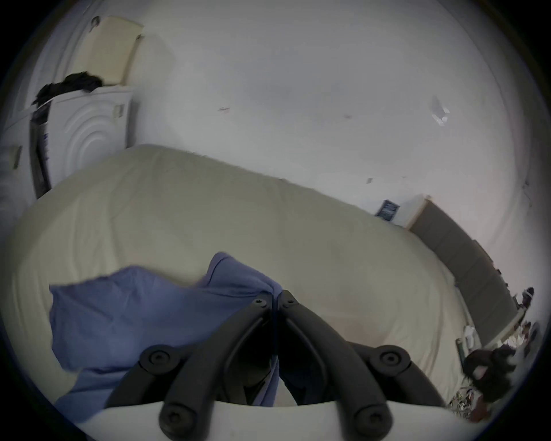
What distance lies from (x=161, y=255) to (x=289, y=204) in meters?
0.465

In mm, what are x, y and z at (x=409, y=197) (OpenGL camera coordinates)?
(1058, 191, -1001)

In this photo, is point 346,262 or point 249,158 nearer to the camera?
point 346,262

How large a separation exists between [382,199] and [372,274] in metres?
0.824

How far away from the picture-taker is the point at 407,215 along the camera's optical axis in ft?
3.583

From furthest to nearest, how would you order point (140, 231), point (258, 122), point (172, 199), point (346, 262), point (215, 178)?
point (258, 122), point (215, 178), point (346, 262), point (172, 199), point (140, 231)

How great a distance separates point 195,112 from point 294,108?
21.55 inches

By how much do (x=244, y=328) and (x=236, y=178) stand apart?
636 mm

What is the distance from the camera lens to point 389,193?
988 millimetres

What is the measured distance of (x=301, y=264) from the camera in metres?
0.368

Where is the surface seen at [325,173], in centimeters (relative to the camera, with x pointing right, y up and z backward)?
(29.7, 28.7, -92.3)

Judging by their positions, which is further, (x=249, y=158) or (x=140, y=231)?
(x=249, y=158)

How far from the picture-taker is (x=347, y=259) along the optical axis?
45.1 cm

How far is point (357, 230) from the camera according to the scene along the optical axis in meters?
0.650

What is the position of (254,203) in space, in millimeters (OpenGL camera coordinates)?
(-68, 56, -525)

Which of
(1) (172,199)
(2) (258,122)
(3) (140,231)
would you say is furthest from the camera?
(2) (258,122)

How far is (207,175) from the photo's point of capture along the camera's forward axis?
57.5 cm

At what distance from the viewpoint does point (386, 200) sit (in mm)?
1020

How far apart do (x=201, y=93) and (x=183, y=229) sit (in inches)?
32.19

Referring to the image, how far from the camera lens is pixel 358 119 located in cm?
73.4

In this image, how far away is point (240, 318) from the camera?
0.073 metres

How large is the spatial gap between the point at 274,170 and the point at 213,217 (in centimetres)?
61.2

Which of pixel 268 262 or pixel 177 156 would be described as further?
pixel 177 156
